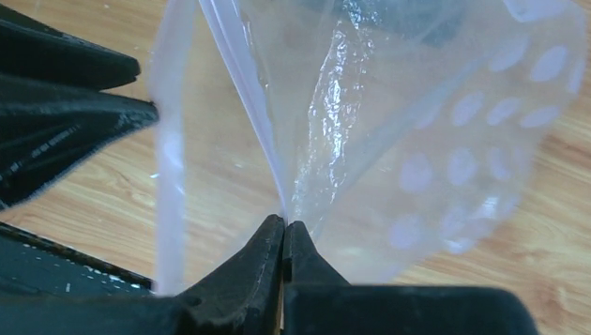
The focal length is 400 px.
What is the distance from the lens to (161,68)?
0.380m

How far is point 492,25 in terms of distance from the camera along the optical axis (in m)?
0.347

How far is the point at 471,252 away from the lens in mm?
369

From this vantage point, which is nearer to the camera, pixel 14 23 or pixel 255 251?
pixel 255 251

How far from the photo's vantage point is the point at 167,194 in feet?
1.278

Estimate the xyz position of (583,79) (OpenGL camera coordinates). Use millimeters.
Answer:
(255, 78, -349)

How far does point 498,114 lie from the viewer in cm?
35.1

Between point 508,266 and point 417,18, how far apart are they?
0.240m

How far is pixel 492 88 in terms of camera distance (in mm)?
349

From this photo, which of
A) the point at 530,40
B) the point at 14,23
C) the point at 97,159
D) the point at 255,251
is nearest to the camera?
the point at 255,251

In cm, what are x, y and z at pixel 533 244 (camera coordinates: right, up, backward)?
(22.0, -7.1, -36.4)

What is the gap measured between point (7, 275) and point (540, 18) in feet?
1.853

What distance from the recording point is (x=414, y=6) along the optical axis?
34.9cm

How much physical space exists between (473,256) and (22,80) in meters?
0.364

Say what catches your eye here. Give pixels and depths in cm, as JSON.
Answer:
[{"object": "pale pink zipper", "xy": [170, 169], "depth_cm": 38.7}]

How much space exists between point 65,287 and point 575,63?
527 mm

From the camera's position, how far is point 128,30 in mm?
380

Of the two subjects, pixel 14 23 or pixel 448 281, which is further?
pixel 448 281
